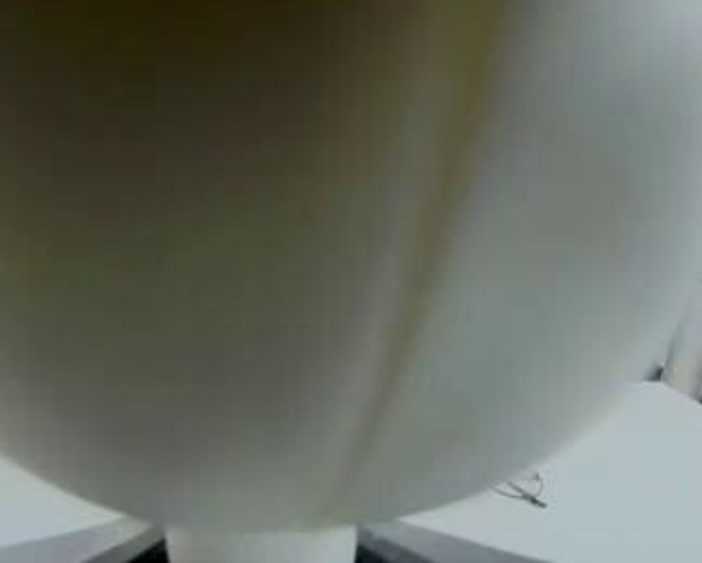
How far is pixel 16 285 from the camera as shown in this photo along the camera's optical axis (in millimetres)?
37

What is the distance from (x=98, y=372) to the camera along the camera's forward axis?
4.0cm

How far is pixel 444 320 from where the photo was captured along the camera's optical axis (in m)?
0.06

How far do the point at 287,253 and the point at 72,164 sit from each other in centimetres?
3.9

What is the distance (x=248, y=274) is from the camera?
0.05 metres

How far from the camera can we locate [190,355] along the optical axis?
0.144 ft

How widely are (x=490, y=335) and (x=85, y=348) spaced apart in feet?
0.22

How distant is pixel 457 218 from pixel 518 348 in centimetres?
2.5

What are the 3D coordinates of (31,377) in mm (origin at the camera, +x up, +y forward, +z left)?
(-14, 36, 52)

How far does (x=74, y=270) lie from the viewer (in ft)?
0.13

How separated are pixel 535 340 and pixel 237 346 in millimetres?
52

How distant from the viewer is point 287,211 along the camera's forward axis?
1.93 inches

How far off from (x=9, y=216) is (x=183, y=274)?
1.40 inches

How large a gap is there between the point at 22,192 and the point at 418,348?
0.07 m

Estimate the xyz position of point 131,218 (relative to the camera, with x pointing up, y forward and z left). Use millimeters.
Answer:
(11, 43, 32)

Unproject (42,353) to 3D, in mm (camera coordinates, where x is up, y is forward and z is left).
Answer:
(-10, 37, 50)

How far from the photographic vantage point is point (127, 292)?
1.66 inches

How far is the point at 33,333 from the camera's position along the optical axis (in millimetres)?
38
